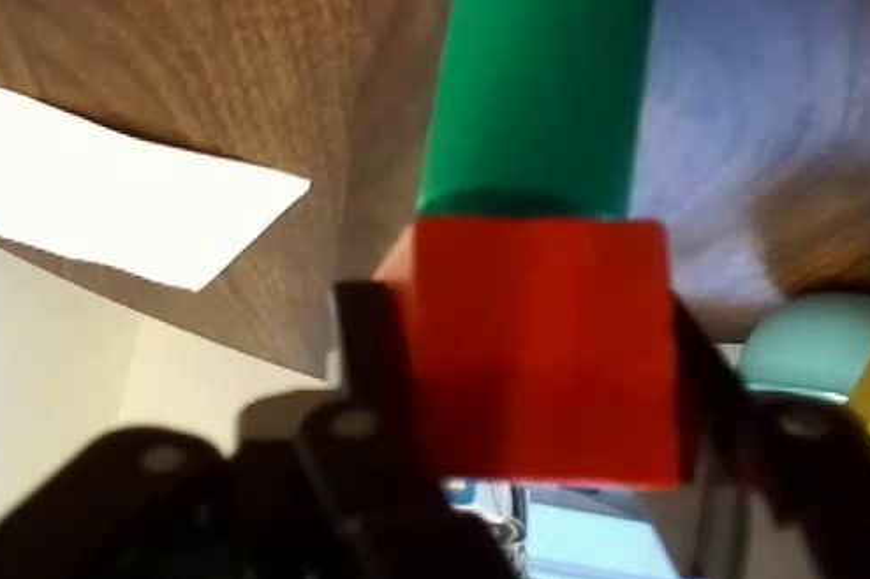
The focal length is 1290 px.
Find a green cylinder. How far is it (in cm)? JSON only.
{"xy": [534, 124], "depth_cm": 16.7}
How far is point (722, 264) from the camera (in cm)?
34.6
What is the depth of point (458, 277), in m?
0.145
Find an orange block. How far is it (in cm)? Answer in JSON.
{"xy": [534, 296], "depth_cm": 14.4}
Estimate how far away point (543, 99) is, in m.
0.169
